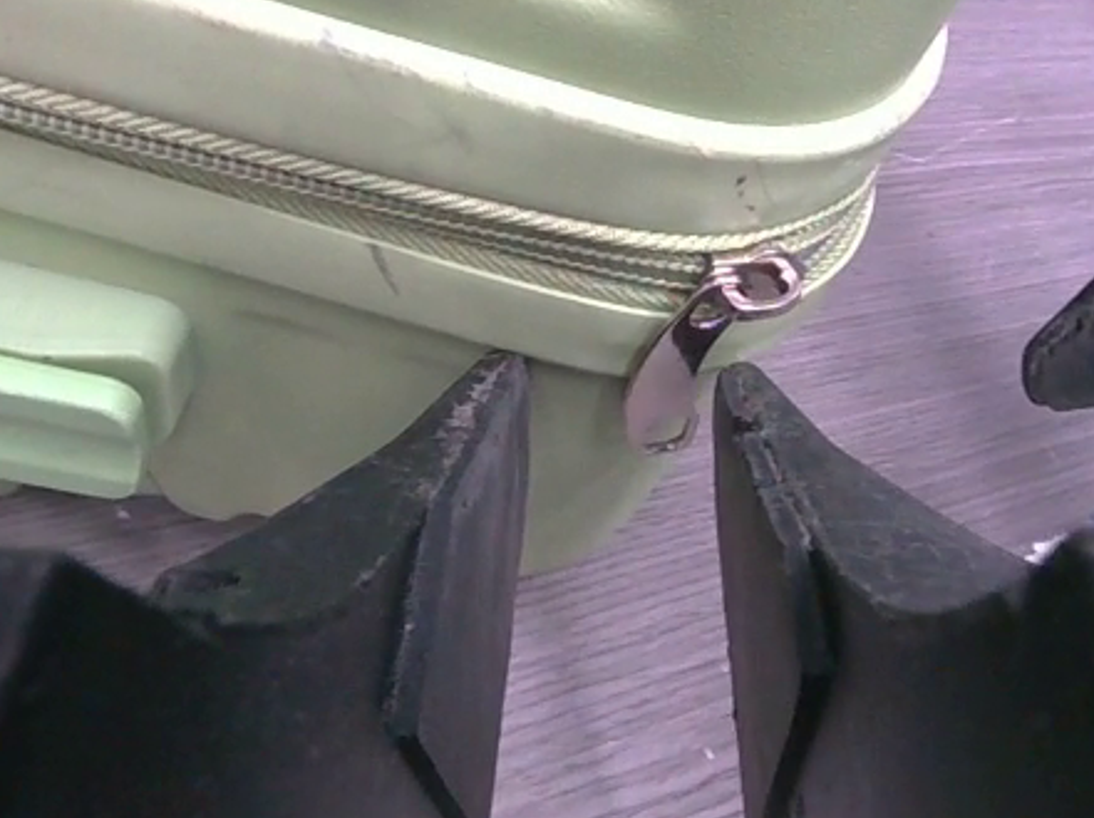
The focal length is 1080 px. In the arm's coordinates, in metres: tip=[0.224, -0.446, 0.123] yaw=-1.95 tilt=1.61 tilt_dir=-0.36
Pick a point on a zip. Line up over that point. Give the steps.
Zip: at (720, 281)
Going straight down, the gripper lands at: (619, 390)
Offset right in the picture ≈ 0.004 m
Offset up in the picture ≈ -0.002 m
Picture right, in the arm's axes = (cos(yaw), sin(yaw)) = (cos(-1.95), sin(-1.95)) = (-0.370, -0.929)
Picture up, in the arm's axes = (-sin(yaw), cos(yaw)) = (0.929, -0.370)
Move = offset right * picture right + offset up * picture up = 0.004 * (-0.370, -0.929) + (-0.002) * (0.929, -0.370) = (-0.003, -0.003) m
New position = tip + move = (0.224, -0.446) + (-0.003, -0.003) = (0.221, -0.449) m
Distance to move = sqrt((-0.003)^2 + (-0.003)^2) = 0.004 m
Lined up before moving (within 0.02 m)? 0.004 < 0.02, so yes
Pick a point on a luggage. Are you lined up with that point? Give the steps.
Luggage: at (246, 33)
Going straight down, the gripper lands at: (619, 390)
Offset right in the picture ≈ -0.054 m
Offset up in the picture ≈ 0.001 m
Picture right, in the arm's axes = (cos(yaw), sin(yaw)) = (cos(-1.95), sin(-1.95)) = (-0.370, -0.929)
Picture up, in the arm's axes = (-sin(yaw), cos(yaw)) = (0.929, -0.370)
Move = offset right * picture right + offset up * picture up = -0.054 * (-0.370, -0.929) + 0.001 * (0.929, -0.370) = (0.021, 0.050) m
New position = tip + move = (0.224, -0.446) + (0.021, 0.050) = (0.245, -0.396) m
Distance to move = sqrt(0.021^2 + 0.050^2) = 0.054 m
Lined up (within 0.02 m)? 0.054 >= 0.02, so no
